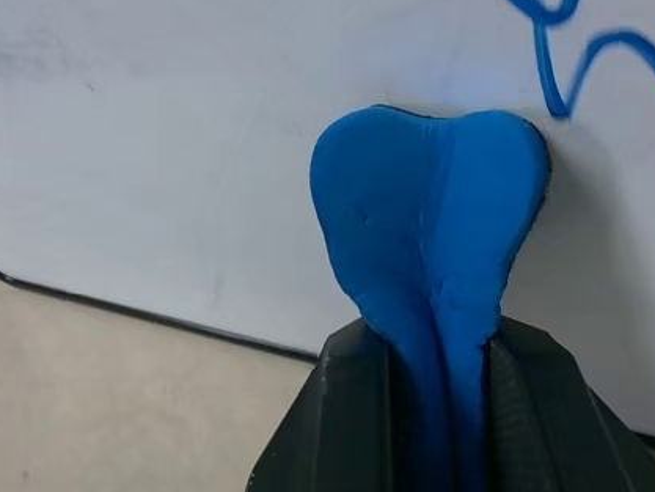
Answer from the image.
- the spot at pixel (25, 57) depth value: 4.9 in
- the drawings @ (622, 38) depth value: 3.2 in
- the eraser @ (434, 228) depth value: 3.5 in
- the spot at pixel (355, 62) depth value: 3.9 in
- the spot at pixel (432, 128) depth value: 3.6 in
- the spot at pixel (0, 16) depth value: 4.7 in
